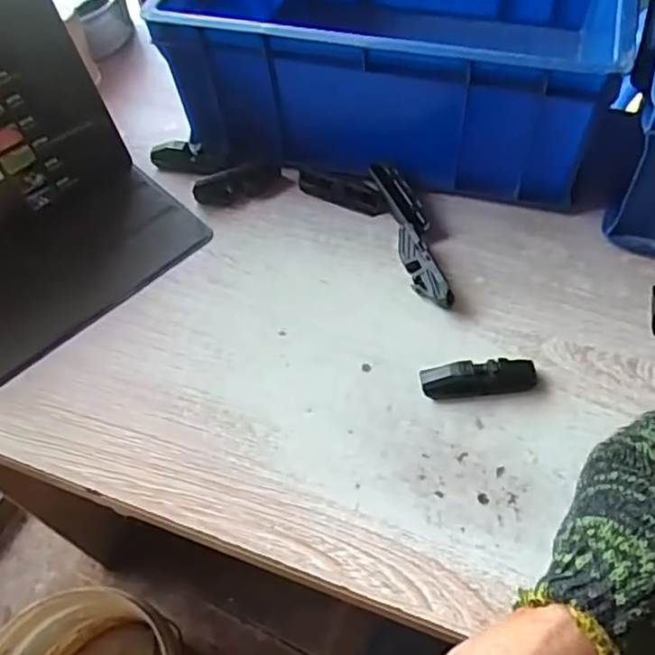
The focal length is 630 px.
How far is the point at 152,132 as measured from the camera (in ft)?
1.90

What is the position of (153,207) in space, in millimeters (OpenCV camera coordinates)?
(-147, -102, 536)

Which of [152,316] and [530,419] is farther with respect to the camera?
[152,316]

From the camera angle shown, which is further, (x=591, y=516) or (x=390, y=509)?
(x=390, y=509)

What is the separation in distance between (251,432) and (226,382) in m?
0.04

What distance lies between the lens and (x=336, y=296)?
18.40 inches

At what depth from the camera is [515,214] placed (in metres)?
0.50

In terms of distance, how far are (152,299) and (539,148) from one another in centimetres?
30.3

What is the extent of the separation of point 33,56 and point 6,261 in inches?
9.54

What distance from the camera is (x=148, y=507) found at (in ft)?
1.28

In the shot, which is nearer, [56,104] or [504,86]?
[504,86]

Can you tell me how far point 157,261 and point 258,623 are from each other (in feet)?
2.50

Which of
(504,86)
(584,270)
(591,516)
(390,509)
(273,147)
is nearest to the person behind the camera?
(591,516)

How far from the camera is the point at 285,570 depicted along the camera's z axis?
0.36 meters

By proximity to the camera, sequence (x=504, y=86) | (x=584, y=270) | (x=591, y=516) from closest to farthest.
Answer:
(x=591, y=516) < (x=504, y=86) < (x=584, y=270)

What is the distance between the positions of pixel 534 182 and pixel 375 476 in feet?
0.84

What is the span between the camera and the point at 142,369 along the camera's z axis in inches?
17.42

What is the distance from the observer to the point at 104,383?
0.44 metres

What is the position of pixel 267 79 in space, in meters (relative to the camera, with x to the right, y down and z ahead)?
(-0.044, -0.184, 0.470)

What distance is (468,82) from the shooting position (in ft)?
1.39

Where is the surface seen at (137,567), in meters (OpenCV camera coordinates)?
(-0.323, 0.408, 1.078)

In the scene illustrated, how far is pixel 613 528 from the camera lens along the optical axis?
0.28m

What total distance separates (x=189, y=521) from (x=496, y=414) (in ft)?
0.66
